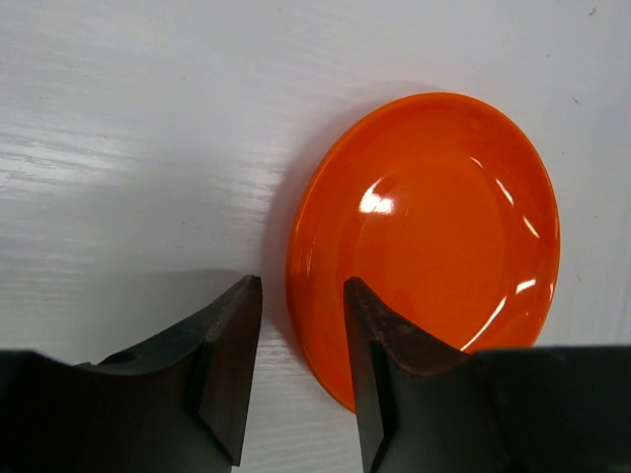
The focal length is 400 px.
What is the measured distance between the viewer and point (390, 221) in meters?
0.17

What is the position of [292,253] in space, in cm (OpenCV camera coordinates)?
(-0.9, 0.7, 15.5)

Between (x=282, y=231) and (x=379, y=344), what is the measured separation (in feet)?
0.28

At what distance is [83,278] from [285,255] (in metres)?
0.07

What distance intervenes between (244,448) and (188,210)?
0.10m

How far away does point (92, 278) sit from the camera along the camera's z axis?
5.31 inches

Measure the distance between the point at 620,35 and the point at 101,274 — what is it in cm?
29.9

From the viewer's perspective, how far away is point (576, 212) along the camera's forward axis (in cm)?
23.0

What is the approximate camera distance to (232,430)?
0.10m

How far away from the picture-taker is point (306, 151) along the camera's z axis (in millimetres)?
161

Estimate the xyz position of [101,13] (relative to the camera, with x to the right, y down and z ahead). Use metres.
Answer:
(-0.070, -0.073, 0.129)

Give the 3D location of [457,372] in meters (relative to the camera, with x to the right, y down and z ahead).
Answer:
(0.014, 0.014, 0.040)

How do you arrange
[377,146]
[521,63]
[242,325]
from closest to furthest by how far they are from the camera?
1. [242,325]
2. [377,146]
3. [521,63]

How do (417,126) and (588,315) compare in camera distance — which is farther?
(588,315)

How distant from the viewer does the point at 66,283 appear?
0.13 m

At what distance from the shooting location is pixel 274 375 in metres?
0.16

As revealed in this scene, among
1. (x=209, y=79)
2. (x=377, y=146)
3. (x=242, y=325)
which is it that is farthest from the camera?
(x=377, y=146)

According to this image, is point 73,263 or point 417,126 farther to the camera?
point 417,126

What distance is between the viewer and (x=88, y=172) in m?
0.13

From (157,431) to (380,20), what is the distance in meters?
0.17

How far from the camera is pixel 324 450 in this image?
0.18 m

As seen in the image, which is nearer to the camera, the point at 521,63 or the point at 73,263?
the point at 73,263
